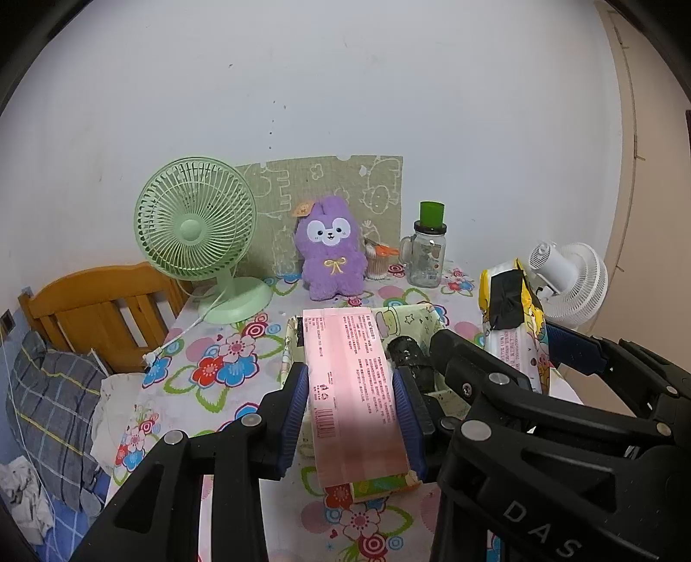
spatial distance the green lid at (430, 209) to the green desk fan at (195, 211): 17.2 inches
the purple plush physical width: 4.7 inches
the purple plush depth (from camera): 21.0 inches
